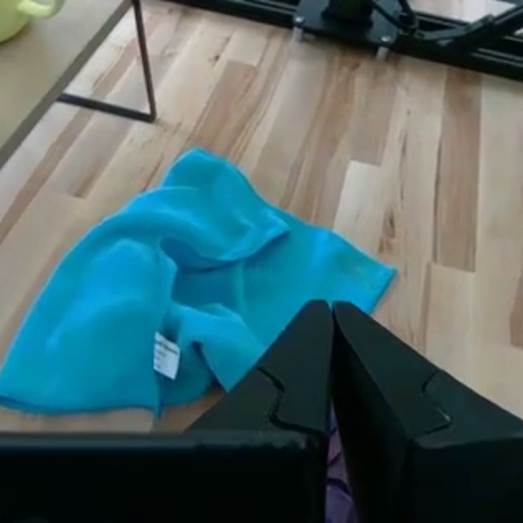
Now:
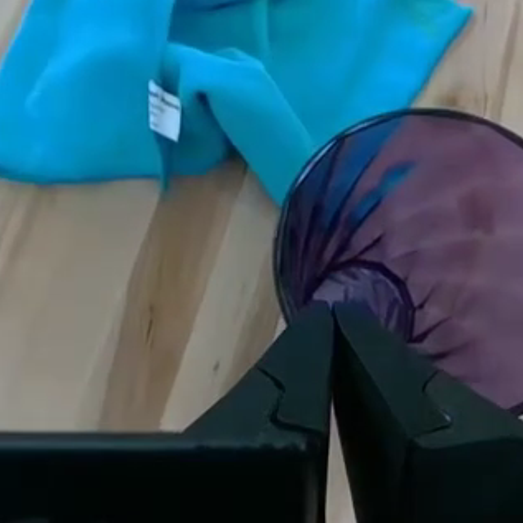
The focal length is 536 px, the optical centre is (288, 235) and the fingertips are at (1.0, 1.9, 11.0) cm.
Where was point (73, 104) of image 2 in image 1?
[88, 348]
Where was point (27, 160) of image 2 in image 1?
[42, 394]
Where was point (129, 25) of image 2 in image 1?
[137, 285]
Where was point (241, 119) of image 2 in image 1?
[225, 360]
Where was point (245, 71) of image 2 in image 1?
[229, 324]
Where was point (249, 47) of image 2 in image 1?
[230, 302]
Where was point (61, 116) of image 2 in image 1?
[77, 357]
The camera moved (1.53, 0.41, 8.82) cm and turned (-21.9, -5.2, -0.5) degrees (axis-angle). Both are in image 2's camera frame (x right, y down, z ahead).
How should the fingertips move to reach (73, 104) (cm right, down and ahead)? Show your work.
In image 1: (88, 348)
Lens distortion: small
Without the rotation = (88, 348) rotated by (21.9, 5.2, 0.5) degrees = (143, 139)
Shift in x = 143 − 73 = 70 px
Pixels from centre = 143 − 288 = -145 px
Depth = (focal length × move right − pixels from centre × move ahead) / shift = (536 × 1.53 − (-145) × 8.82) / 70 = (820.08 − (-1278.9)) / 70 = 2098.98 / 70 = 30.0 cm
Right of the camera = (x − centre x) × depth / focal length = (73 − 288) × 30.0 / 536 = -12.0 cm
Down from the camera = (y − centre y) × depth / focal length = (104 − 235) × 30.0 / 536 = -7.3 cm
Offset = (right, down, depth) − fingertips = (-12.0, -7.3, 30.0) − (1.0, 1.9, 11.0) = (-13.0, -9.2, 19.0) cm
If I closed now, would that point be between the fingertips? no
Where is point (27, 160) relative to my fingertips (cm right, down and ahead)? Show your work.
In image 1: (42, 394)
Lens distortion: small
Without the rotation = (42, 394) rotated by (21.9, 5.2, 0.5) degrees = (106, 181)
Shift in x = 106 − 27 = 79 px
Pixels from centre = 106 − 288 = -182 px
Depth = (focal length × move right − pixels from centre × move ahead) / shift = (536 × 1.53 − (-182) × 8.82) / 79 = (820.08 − (-1605.24)) / 79 = 2425.32 / 79 = 30.7 cm
Right of the camera ≈ -15.2 cm
Down from the camera ≈ -4.3 cm
Offset = (right, down, depth) − fingertips = (-15.2, -4.3, 30.7) − (1.0, 1.9, 11.0) = (-16.2, -6.2, 19.7) cm
If I closed now, would that point be between the fingertips? no
